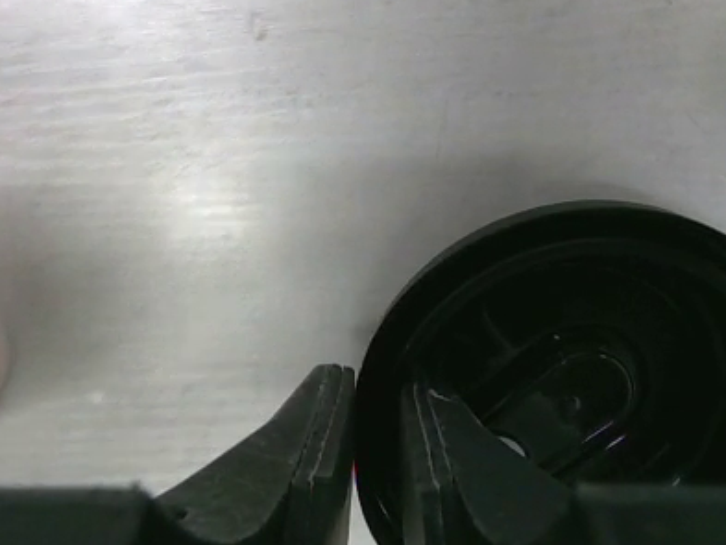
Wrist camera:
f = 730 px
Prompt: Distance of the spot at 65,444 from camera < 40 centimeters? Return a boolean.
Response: True

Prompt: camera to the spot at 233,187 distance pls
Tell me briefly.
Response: About 15.3 centimeters from the camera.

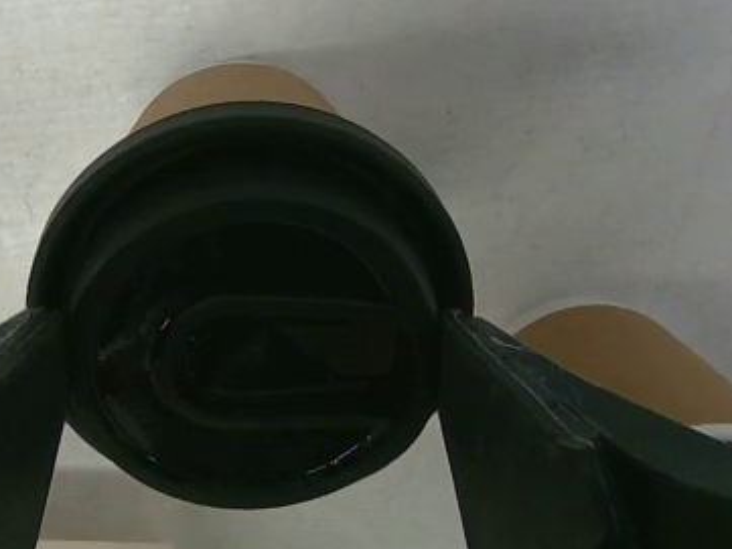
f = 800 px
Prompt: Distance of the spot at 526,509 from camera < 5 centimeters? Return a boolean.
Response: False

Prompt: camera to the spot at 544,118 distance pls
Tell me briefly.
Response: About 24.0 centimeters from the camera.

